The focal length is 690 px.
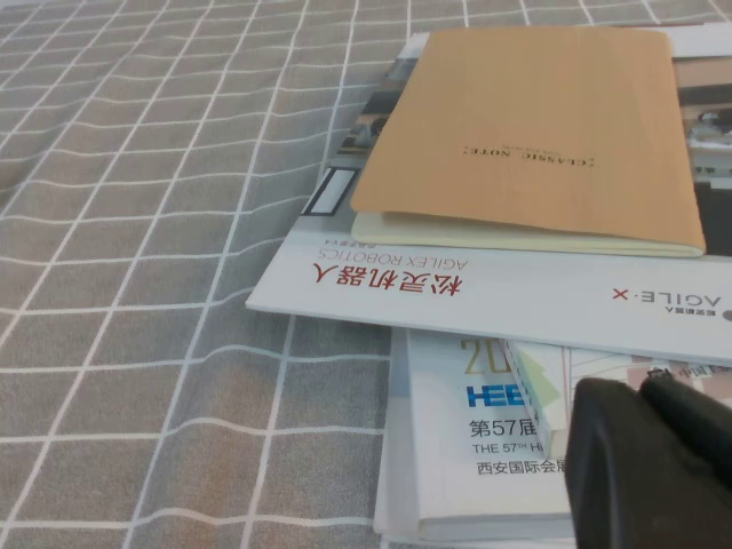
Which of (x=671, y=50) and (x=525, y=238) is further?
(x=671, y=50)

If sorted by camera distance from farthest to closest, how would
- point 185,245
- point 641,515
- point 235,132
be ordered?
point 235,132
point 185,245
point 641,515

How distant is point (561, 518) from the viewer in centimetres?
22.5

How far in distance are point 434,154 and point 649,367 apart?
0.139 metres

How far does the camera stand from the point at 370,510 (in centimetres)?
24.7

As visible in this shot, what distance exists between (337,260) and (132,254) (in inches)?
5.54

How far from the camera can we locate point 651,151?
0.314 m

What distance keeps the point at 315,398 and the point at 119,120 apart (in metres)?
0.318

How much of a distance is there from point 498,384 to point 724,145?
165mm

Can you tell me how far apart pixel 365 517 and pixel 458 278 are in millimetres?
99

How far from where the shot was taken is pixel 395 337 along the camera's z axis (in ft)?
1.008

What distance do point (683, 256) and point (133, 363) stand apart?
0.238 m

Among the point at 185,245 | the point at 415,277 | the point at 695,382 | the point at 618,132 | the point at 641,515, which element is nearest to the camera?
the point at 641,515

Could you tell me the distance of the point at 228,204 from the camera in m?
0.408

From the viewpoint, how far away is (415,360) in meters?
0.280

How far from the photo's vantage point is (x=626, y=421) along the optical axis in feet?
0.307

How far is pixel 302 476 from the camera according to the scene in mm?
261

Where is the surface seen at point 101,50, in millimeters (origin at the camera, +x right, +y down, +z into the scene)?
(-230, -208, 625)

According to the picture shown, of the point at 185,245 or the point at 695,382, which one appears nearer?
the point at 695,382

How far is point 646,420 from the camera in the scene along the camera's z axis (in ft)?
0.309

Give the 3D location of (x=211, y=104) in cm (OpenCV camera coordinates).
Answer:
(-10.9, -13.2, 51.3)

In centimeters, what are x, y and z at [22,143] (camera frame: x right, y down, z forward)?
(-24.2, -10.1, 50.3)

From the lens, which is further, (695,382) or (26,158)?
(26,158)
